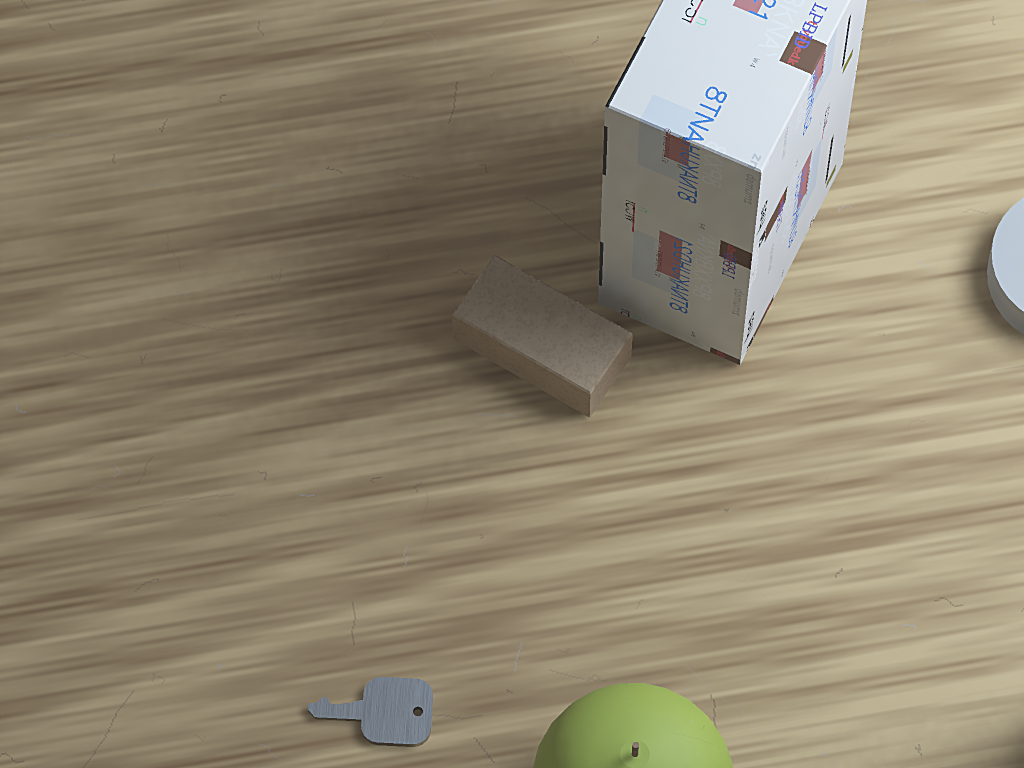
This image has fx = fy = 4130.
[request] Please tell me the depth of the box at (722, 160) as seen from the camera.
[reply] 5.0 feet
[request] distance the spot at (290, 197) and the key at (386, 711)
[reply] 0.8 feet
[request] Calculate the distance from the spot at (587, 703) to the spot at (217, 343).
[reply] 0.8 feet
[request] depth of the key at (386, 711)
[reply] 5.3 feet
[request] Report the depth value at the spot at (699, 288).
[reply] 5.4 feet
